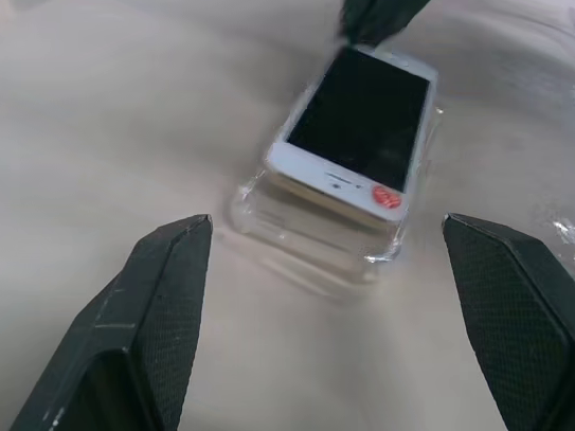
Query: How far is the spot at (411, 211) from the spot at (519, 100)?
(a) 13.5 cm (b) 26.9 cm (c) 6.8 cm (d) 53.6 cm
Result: a
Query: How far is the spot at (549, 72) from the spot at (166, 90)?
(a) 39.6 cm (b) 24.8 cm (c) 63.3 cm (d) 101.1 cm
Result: b
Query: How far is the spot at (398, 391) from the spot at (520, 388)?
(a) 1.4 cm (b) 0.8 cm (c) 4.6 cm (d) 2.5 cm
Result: c
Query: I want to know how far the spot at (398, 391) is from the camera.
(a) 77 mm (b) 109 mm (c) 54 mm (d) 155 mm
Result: b
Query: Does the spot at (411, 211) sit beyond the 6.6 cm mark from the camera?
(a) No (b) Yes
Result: b
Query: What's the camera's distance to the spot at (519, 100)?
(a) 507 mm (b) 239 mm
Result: b
